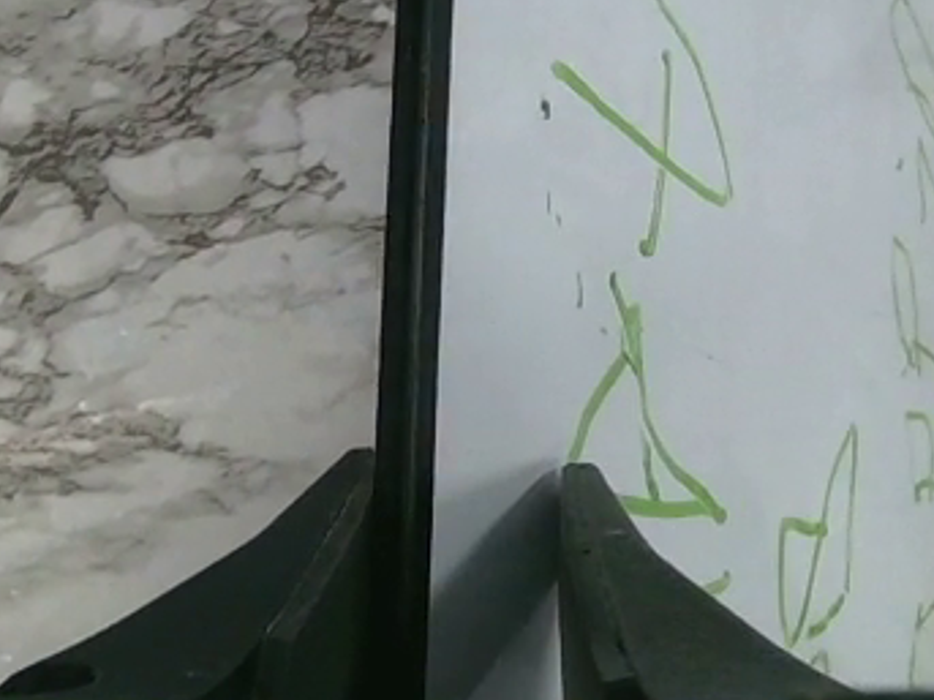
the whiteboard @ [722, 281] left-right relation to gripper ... right
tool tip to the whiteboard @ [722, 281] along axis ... 60 millimeters
